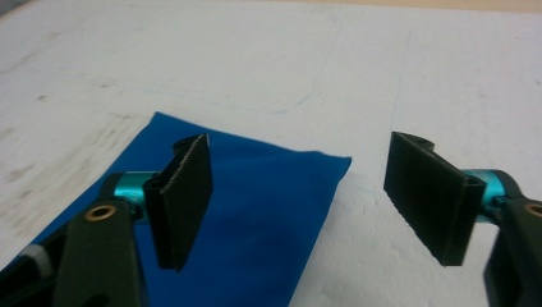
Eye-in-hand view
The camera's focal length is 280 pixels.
Q1. What's the distance to the point at (132, 225) from the camera position?
[A] 0.031 metres [B] 0.063 metres [C] 0.128 metres
A1. [B] 0.063 metres

Q2. Estimate the camera's range to the point at (488, 276).
[A] 0.007 metres [B] 0.031 metres [C] 0.014 metres [D] 0.065 metres
A2. [D] 0.065 metres

Q3. What is the direct line distance between the point at (118, 49) and the point at (527, 92)?
[A] 0.432 metres [B] 0.239 metres
A3. [A] 0.432 metres

Q4. closer to camera: the point at (527, 92) or the point at (335, 202)?
[A] the point at (527, 92) [B] the point at (335, 202)
A4. [B] the point at (335, 202)

Q5. From the camera, how far is the point at (368, 81)?
[A] 0.503 metres [B] 0.060 metres [C] 0.121 metres [D] 0.247 metres
A5. [D] 0.247 metres

Q6. quick check: the point at (441, 73) or the point at (118, 49) closer to cam?
[A] the point at (441, 73) [B] the point at (118, 49)
A6. [A] the point at (441, 73)

